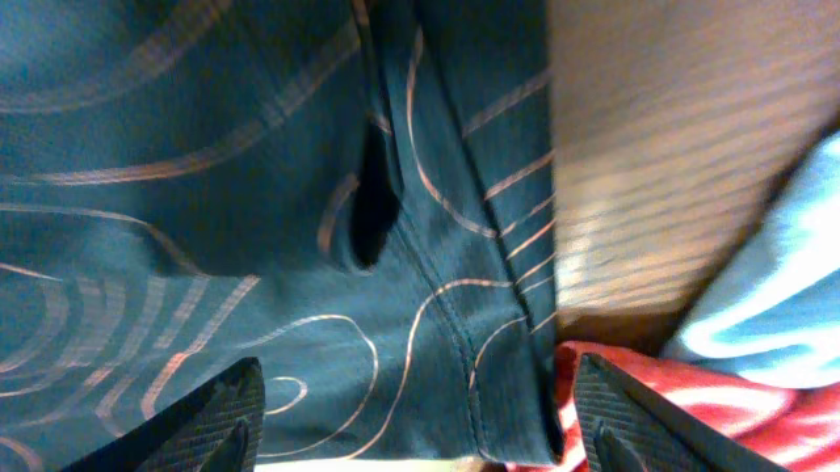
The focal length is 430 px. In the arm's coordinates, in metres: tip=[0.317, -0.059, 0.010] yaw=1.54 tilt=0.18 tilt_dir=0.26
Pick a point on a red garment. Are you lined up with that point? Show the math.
Red garment: pixel (780, 420)
Spot straight below the gripper: (411, 318)
Offset right in the picture ≈ 0.096 m
Offset up in the picture ≈ -0.020 m
Picture right, in the arm's axes = (cos(yaw), sin(yaw)) = (cos(1.54), sin(1.54)) = (0.031, 1.000)
Picture up, in the arm's axes = (-sin(yaw), cos(yaw)) = (-1.000, 0.031)
Move = offset right × picture right + offset up × picture up = 0.096 × (0.031, 1.000) + (-0.020) × (-1.000, 0.031) = (0.023, 0.095) m
Goal = tip + move = (0.317, -0.059) + (0.023, 0.095) = (0.340, 0.036) m
Length of the move = √(0.023² + 0.095²) = 0.098 m
Lined up (within 0.02 m)? 0.098 ≥ 0.02, so no
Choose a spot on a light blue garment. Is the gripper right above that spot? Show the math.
Light blue garment: pixel (759, 329)
Spot straight below the gripper: (411, 318)
Offset right in the picture ≈ 0.082 m
Offset up in the picture ≈ 0.008 m (as if seen from straight overhead; perspective puts the point's pixel below the landing spot)
Picture right, in the arm's axes = (cos(yaw), sin(yaw)) = (cos(1.54), sin(1.54)) = (0.031, 1.000)
Picture up, in the arm's axes = (-sin(yaw), cos(yaw)) = (-1.000, 0.031)
Move = offset right × picture right + offset up × picture up = 0.082 × (0.031, 1.000) + 0.008 × (-1.000, 0.031) = (-0.005, 0.082) m
Goal = tip + move = (0.317, -0.059) + (-0.005, 0.082) = (0.312, 0.023) m
Length of the move = √((-0.005)² + 0.082²) = 0.082 m
Lined up (within 0.02 m)? 0.082 ≥ 0.02, so no
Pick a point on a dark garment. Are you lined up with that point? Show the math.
Dark garment: pixel (276, 156)
Spot straight below the gripper: (411, 318)
Offset right in the picture ≈ -0.027 m
Offset up in the picture ≈ 0.047 m
Picture right, in the arm's axes = (cos(yaw), sin(yaw)) = (cos(1.54), sin(1.54)) = (0.031, 1.000)
Picture up, in the arm's axes = (-sin(yaw), cos(yaw)) = (-1.000, 0.031)
Move = offset right × picture right + offset up × picture up = -0.027 × (0.031, 1.000) + 0.047 × (-1.000, 0.031) = (-0.048, -0.026) m
Goal = tip + move = (0.317, -0.059) + (-0.048, -0.026) = (0.269, -0.085) m
Length of the move = √((-0.048)² + (-0.026)²) = 0.055 m
Lined up (within 0.02 m)? 0.055 ≥ 0.02, so no
